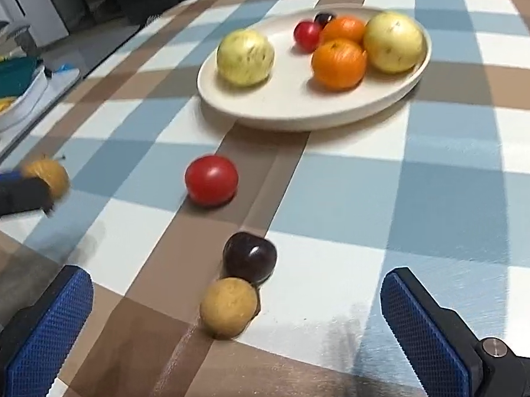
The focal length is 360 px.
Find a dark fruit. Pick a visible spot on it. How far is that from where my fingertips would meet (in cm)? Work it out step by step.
Where the fingertips would meet: pixel (239, 271), depth ≈ 12.9 cm
Dark fruit: pixel (249, 257), depth ≈ 16.1 cm
Ahead = object depth − fingertip depth = 16.1 − 12.9 = 3.2 cm
Right of the fingertips ≈ 0.5 cm
Down from the fingertips ≈ 0.2 cm
Straight-line distance = √(ahead² + right² + down²) = √(3.2² + 0.5² + 0.2²) = 3.2 cm
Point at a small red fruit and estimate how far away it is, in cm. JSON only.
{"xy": [308, 30], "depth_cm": 30.6}
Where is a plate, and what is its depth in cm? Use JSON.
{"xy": [289, 100], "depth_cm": 27.1}
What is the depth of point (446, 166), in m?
0.18
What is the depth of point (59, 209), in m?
0.27
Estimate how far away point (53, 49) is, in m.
3.01
